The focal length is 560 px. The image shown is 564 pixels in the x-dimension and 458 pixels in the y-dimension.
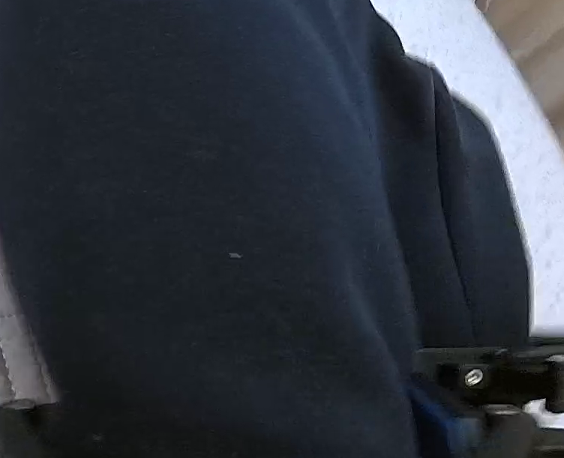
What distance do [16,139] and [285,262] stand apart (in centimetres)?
6.8

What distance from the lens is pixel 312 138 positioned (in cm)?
11.9

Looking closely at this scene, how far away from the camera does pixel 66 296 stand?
11.1 cm

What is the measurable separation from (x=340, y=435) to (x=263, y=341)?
2.4cm

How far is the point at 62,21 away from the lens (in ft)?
0.377

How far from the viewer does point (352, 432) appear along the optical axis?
0.107 m

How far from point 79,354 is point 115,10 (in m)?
0.075

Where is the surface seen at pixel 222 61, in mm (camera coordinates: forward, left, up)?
(116, 13, 36)

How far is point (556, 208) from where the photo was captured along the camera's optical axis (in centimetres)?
71.4

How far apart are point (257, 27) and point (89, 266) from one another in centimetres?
6.4

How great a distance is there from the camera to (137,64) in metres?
0.113

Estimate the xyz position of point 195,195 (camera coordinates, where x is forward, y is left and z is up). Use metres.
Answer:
(0.113, 0.017, 0.007)

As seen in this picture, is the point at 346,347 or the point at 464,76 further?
the point at 464,76

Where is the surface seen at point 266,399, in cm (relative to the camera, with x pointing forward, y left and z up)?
(10.5, 0.3, -3.3)

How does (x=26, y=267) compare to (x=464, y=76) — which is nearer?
(x=26, y=267)

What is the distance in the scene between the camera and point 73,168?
0.114 m

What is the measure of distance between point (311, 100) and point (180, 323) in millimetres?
56

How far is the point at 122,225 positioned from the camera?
0.367 ft

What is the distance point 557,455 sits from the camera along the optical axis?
0.080 metres

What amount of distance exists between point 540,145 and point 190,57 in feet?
2.880
